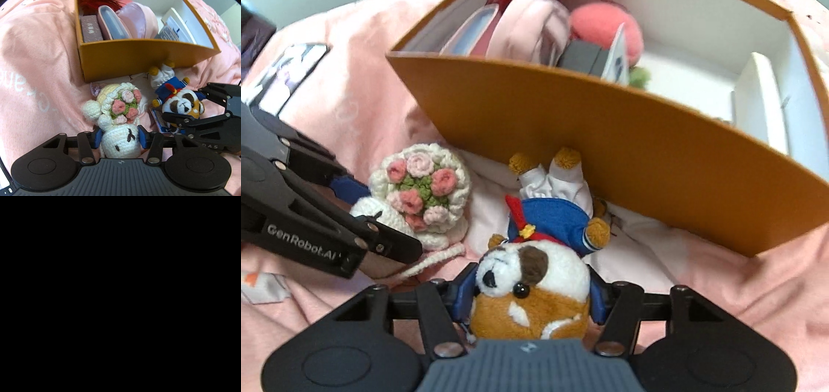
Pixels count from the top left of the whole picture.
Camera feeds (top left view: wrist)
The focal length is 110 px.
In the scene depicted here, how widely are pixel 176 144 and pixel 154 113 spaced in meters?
0.113

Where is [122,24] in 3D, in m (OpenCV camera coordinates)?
(0.001, -0.095, 0.118)

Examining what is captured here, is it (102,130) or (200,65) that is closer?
(102,130)

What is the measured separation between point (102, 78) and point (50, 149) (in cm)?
12.5

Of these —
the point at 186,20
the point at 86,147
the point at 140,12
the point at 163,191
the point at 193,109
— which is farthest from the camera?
the point at 186,20

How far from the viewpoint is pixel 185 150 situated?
0.062 metres

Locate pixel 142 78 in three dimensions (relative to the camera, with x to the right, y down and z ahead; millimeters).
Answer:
(38, -40, 197)

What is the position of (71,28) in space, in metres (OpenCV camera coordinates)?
(-0.090, -0.130, 0.158)

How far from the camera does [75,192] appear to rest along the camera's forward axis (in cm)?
3.5

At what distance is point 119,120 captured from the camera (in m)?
0.124

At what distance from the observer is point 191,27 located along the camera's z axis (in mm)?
223

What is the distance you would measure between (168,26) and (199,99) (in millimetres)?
142

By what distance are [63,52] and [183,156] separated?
7.16 inches

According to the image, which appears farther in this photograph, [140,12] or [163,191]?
[140,12]

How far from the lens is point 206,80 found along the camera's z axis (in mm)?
245

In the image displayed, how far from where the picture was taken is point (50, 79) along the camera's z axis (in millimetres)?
120

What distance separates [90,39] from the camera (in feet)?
0.376

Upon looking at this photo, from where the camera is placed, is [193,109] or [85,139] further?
[193,109]

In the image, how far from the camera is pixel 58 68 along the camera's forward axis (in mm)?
136

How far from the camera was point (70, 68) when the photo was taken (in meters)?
0.147

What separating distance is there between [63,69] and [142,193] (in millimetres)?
164

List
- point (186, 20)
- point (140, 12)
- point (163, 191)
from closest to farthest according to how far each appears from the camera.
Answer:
point (163, 191) → point (140, 12) → point (186, 20)
